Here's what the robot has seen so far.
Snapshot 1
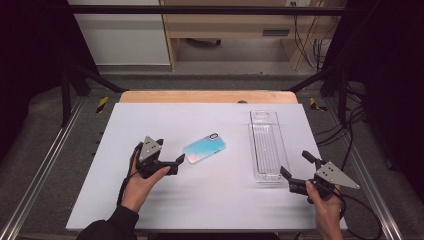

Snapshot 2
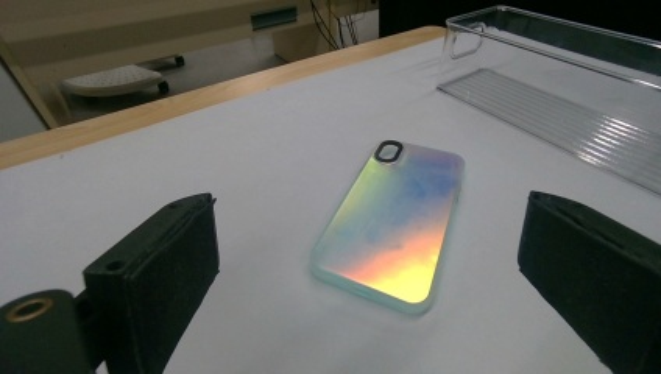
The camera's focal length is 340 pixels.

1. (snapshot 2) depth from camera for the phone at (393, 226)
23.1cm
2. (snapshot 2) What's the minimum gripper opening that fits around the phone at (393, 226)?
7.5cm
